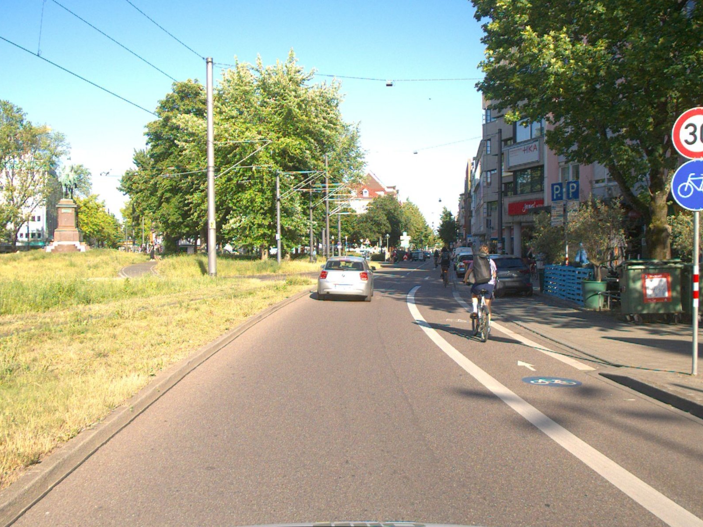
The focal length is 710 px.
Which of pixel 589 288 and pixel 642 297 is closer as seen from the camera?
pixel 642 297

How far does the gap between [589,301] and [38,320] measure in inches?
553

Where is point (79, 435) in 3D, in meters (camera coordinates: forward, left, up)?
(5.49, 2.12, -1.28)

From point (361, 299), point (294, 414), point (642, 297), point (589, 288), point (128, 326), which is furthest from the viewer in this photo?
point (361, 299)

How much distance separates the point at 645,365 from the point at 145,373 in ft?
22.3

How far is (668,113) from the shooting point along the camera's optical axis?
18.1 metres

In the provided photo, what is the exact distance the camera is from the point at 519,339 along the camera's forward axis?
45.3 feet

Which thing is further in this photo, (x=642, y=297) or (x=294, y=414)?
(x=642, y=297)

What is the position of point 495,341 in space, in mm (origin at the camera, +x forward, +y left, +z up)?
(13393, -2704, -1386)

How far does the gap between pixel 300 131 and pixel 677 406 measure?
48328 millimetres

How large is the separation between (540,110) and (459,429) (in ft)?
48.7

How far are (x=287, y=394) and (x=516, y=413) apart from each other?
2469mm

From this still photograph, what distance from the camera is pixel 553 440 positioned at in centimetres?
609

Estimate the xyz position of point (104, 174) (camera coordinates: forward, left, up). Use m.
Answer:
(37.56, 13.19, 4.56)

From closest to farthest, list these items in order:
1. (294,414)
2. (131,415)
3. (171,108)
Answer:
(131,415) < (294,414) < (171,108)

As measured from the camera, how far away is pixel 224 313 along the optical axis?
16.5 m

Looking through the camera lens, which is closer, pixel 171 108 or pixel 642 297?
pixel 642 297

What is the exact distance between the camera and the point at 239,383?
8.35 m

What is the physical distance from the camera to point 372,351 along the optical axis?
37.9ft

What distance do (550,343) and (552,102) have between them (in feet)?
30.2

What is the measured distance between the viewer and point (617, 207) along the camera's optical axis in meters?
18.7

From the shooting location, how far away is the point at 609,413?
7231 millimetres

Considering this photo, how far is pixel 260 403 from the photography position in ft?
24.1
